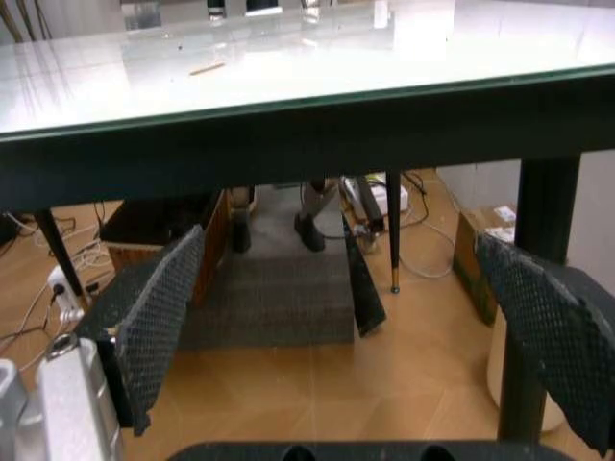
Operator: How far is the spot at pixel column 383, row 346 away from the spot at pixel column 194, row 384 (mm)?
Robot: approximately 670 millimetres
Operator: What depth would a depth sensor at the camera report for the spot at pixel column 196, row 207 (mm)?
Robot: approximately 1469 millimetres
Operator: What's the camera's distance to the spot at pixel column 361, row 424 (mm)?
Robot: approximately 936 millimetres
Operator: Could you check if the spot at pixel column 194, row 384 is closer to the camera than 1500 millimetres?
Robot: yes
